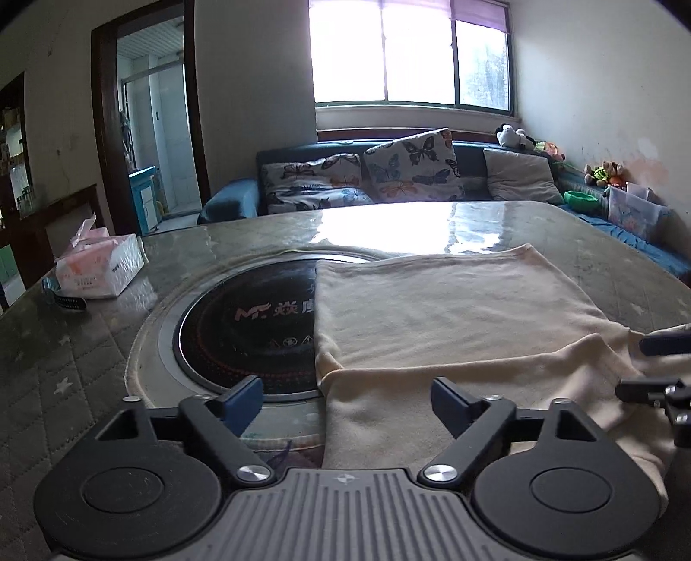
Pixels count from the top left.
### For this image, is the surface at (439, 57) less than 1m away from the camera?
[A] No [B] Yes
[A]

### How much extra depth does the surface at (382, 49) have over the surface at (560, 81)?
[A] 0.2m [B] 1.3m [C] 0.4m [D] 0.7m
[C]

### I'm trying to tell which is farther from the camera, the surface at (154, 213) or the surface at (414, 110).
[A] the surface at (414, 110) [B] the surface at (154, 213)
[B]

